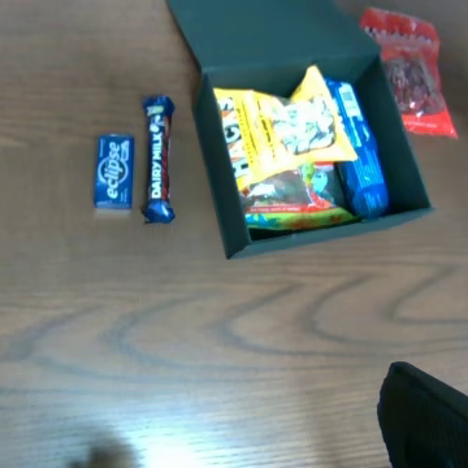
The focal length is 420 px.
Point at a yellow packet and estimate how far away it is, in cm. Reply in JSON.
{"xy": [282, 131], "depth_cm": 44.3}
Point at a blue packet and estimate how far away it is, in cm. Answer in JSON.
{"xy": [364, 182], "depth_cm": 45.6}
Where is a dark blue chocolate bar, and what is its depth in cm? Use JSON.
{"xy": [159, 105], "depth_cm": 46.5}
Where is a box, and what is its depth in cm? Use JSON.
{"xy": [256, 39], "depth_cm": 45.8}
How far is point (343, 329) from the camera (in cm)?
46.1
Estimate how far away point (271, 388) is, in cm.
43.9
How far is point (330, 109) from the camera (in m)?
0.447
